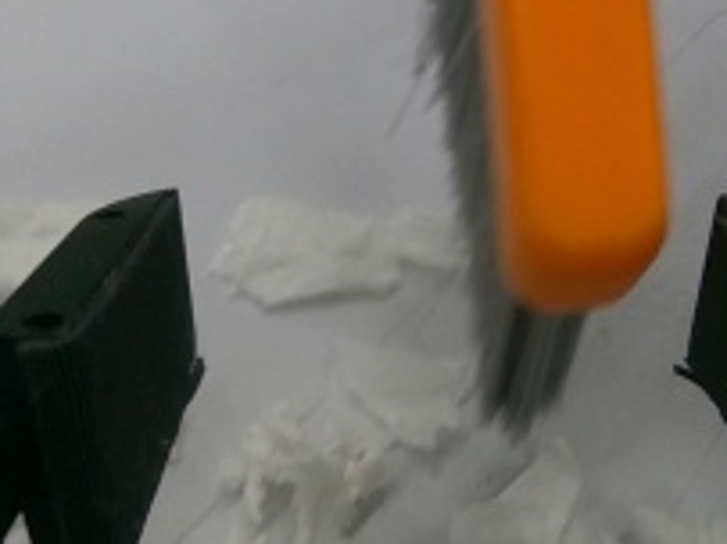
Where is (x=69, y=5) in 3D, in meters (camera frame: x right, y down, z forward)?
(-0.123, -0.112, 0.340)

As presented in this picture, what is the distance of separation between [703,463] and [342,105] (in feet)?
0.60

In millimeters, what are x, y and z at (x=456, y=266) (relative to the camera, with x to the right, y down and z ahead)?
(30, -1, 249)

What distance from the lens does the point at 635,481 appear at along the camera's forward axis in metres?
0.20

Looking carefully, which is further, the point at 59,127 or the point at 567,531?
the point at 59,127

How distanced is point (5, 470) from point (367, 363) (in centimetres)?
14.9

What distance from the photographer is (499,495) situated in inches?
7.72

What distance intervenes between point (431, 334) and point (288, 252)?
5.3 cm

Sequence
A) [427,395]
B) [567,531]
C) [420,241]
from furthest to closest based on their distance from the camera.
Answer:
[420,241], [427,395], [567,531]

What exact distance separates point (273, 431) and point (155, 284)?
0.11 meters

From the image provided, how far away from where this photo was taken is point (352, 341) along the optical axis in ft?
0.75

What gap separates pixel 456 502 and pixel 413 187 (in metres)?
0.12

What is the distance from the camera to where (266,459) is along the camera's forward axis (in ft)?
0.66

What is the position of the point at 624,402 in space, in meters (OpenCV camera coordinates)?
(0.075, 0.038, 0.218)

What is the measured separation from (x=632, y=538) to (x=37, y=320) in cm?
16.1

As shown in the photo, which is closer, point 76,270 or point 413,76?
point 76,270

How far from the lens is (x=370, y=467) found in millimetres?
199

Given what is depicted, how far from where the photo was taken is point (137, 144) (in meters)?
0.28

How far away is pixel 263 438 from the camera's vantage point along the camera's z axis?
0.20 meters

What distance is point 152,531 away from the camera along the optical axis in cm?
18.9

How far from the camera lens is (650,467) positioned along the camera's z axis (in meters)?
0.20

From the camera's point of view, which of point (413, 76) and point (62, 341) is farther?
point (413, 76)

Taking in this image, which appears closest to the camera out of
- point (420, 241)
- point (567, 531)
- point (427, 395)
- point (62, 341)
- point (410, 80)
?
point (62, 341)
